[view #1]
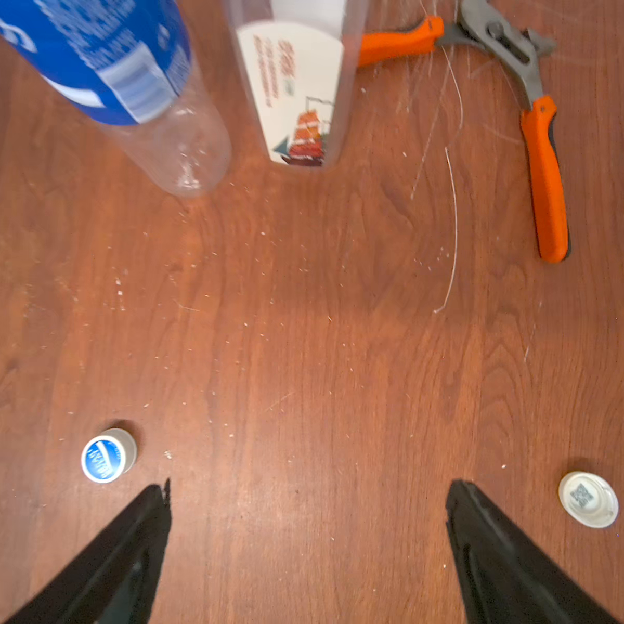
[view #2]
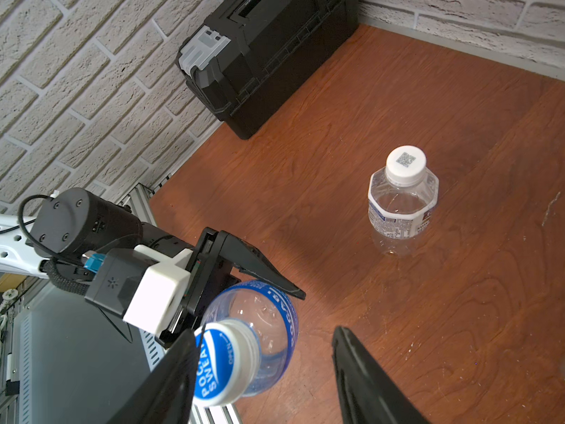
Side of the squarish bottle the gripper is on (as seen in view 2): left
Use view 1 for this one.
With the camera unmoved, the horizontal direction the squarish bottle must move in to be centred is right.
